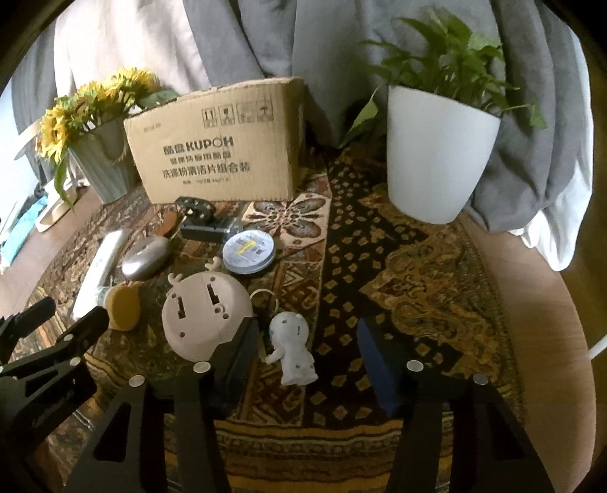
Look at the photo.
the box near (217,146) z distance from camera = 9.1 inches
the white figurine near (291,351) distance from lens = 5.5 inches
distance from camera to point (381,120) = 13.7 inches
